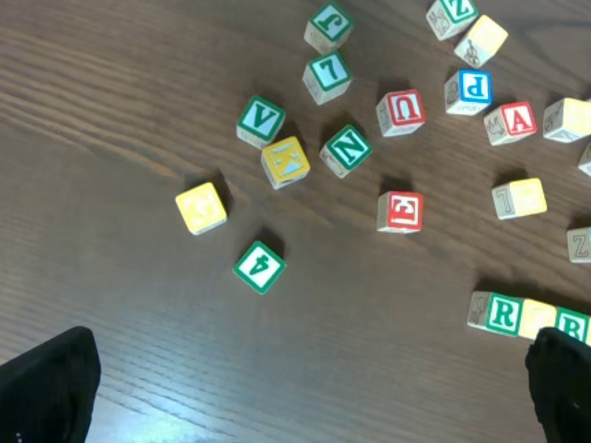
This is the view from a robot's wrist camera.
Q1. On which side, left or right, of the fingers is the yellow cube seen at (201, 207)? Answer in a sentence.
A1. With respect to the fingers, the yellow cube seen at (201, 207) is located on the left.

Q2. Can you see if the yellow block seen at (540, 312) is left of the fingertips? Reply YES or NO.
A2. NO

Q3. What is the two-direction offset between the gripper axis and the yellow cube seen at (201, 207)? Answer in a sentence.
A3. To center the yellow cube seen at (201, 207) on the tool axis, the gripper moves 8.2 cm left and 8.5 cm down.

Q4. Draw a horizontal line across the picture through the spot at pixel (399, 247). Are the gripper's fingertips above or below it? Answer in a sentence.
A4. The gripper's fingertips appear below the spot at pixel (399, 247) in the picture.

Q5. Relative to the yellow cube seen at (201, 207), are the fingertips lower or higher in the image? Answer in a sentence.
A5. In the image, the fingertips appear lower than the yellow cube seen at (201, 207).

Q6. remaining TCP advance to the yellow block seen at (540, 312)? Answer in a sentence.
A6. Projected onto the approach axis, the distance from the fingertips to the yellow block seen at (540, 312) comes to 21.6 cm.

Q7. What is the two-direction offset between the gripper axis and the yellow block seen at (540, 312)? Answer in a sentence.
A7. Aligning the claw with the yellow block seen at (540, 312) in the gripper frame takes 19.1 cm right and 17.5 cm down.

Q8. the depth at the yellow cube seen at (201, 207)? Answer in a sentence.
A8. Measured from the camera, the yellow cube seen at (201, 207) is 34.0 cm away.

